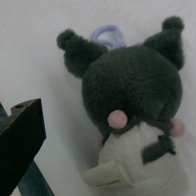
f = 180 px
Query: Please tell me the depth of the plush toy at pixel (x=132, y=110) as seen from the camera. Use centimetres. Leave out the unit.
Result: 9.5
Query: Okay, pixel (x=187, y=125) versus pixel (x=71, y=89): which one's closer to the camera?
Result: pixel (x=187, y=125)
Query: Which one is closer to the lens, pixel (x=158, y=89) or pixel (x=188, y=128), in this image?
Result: pixel (x=158, y=89)
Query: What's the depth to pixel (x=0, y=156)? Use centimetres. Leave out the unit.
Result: 6.3
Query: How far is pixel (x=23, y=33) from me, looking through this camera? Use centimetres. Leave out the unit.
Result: 19.2
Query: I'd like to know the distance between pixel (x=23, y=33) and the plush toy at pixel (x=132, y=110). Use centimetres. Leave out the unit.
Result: 15.7
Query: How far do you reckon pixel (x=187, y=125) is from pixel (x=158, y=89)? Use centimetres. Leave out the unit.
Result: 5.6
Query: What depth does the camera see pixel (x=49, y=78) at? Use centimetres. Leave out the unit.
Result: 16.9
